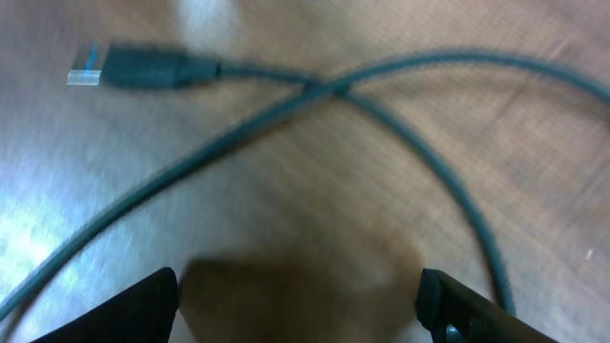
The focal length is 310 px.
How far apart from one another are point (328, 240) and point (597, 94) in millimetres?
103

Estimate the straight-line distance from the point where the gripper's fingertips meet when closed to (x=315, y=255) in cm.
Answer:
1.0

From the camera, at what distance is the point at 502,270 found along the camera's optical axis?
99 mm

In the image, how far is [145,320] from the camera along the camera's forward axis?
76 mm

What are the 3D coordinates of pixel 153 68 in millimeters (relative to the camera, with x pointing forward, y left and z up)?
(103, 50, 34)

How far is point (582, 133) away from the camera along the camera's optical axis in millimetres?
103

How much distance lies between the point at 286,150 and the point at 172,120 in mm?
40

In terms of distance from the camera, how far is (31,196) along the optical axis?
0.103m

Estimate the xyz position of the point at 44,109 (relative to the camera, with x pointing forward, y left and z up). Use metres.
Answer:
(0.105, 0.088, 0.021)

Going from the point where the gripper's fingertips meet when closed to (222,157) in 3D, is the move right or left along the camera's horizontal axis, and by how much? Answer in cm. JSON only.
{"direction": "left", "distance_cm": 2.6}

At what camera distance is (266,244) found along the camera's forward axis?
0.101m

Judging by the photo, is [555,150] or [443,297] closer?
[443,297]

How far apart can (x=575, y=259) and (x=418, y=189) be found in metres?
0.055

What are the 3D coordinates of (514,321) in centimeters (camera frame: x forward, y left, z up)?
(6.3, -4.4, -3.1)

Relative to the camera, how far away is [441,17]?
10.6 cm

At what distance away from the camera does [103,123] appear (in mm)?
104

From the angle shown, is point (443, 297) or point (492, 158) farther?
point (492, 158)

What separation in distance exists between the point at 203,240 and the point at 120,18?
3.24 inches

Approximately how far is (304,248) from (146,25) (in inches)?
3.70

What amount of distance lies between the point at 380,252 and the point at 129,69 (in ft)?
0.343

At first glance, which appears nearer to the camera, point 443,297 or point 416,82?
point 443,297

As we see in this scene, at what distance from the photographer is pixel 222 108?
0.104 metres

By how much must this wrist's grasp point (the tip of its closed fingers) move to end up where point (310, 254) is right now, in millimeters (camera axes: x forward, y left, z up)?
(6, -3, 7)

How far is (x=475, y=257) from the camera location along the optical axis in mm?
100
